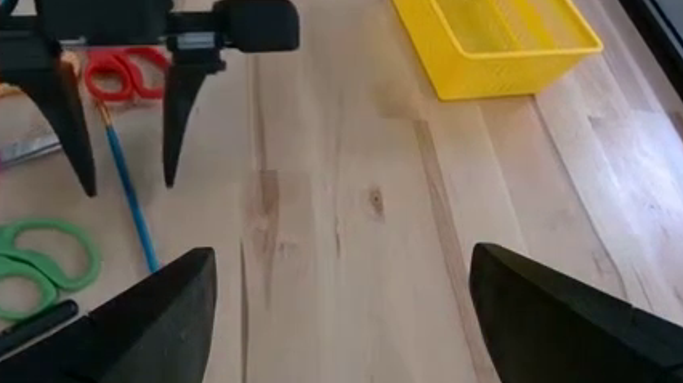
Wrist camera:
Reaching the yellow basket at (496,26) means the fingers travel 0.15 meters right, 0.03 meters up and 0.36 meters forward.
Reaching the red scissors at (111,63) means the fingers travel 0.14 meters left, 0.01 meters up and 0.26 meters forward.
